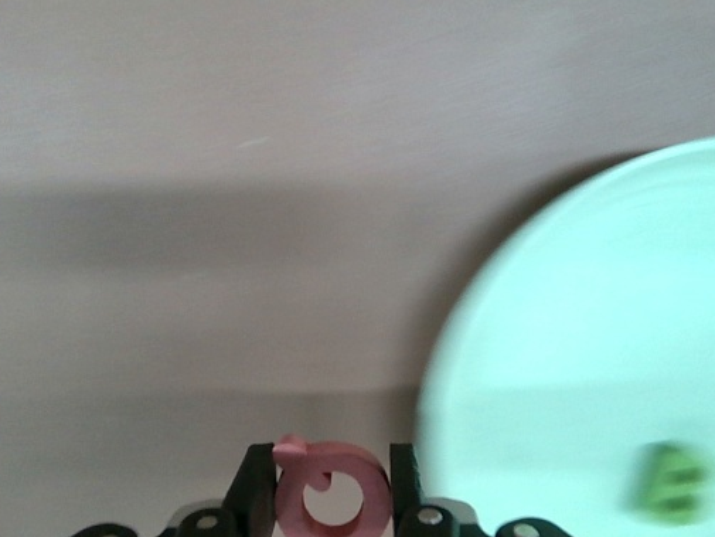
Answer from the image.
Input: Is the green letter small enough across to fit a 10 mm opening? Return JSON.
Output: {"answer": false}
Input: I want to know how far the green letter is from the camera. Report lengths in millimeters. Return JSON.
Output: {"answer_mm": 208}
